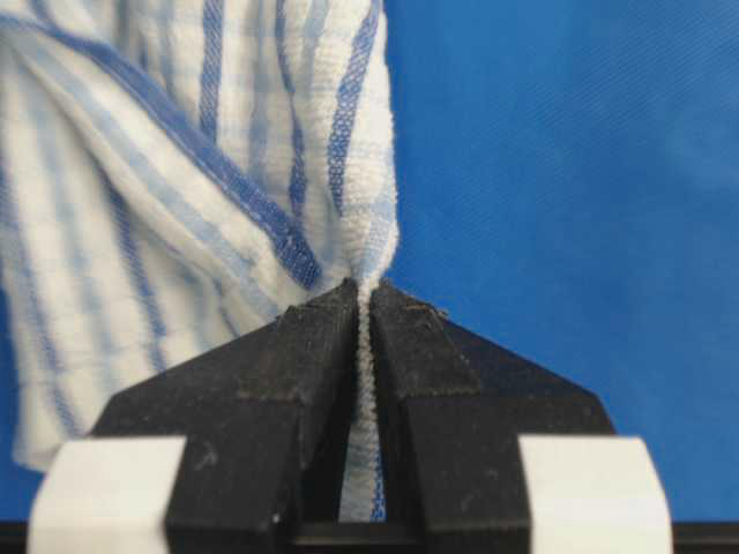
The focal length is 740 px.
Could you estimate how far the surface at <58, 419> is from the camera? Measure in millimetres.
195 millimetres.
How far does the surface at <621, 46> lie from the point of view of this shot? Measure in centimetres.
20.9 centimetres.
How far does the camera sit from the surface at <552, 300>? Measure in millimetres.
203 millimetres.
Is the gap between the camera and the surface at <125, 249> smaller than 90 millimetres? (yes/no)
No.
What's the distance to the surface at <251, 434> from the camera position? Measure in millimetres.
85 millimetres.
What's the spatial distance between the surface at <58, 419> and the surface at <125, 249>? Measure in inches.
1.9 inches.
